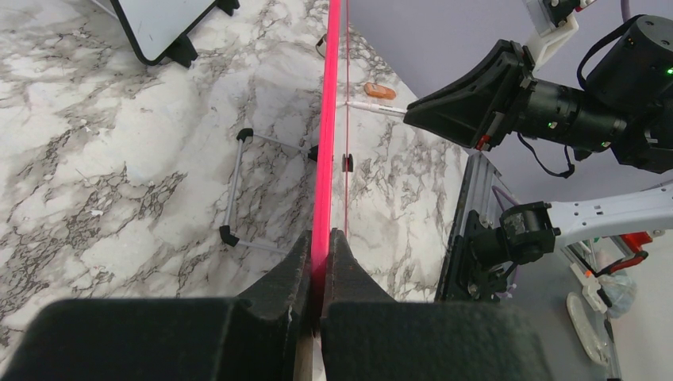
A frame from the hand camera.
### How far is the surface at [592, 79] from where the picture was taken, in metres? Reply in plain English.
The distance between the lens and the surface at [592, 79] is 0.317 metres.

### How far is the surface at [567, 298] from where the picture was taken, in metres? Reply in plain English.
The distance between the lens and the surface at [567, 298] is 0.818 metres.

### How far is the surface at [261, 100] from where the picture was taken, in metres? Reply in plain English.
The distance between the lens and the surface at [261, 100] is 0.482 metres.

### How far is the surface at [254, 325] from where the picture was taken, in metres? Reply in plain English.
The distance between the lens and the surface at [254, 325] is 0.041 metres.

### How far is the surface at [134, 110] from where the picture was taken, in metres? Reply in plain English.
The distance between the lens and the surface at [134, 110] is 0.361 metres.

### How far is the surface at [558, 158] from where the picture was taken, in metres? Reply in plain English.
The distance between the lens and the surface at [558, 158] is 0.799 metres.

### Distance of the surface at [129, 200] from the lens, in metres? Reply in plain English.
The range from the camera to the surface at [129, 200] is 0.321 metres.

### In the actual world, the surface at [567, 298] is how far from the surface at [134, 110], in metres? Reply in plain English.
The Euclidean distance from the surface at [567, 298] to the surface at [134, 110] measures 0.953 metres.

